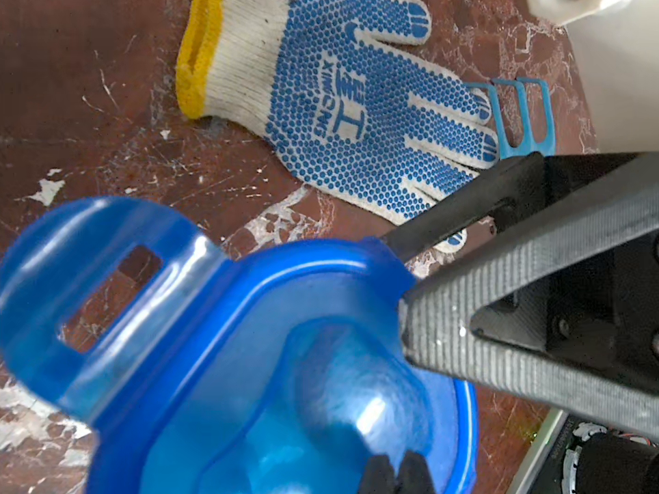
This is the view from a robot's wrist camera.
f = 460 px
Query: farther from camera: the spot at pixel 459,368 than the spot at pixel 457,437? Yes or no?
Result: No
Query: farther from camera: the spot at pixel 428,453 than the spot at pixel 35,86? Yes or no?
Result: No
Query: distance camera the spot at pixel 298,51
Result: Around 258mm
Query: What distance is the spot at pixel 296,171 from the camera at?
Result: Around 255mm
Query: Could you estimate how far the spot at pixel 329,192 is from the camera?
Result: Around 266mm
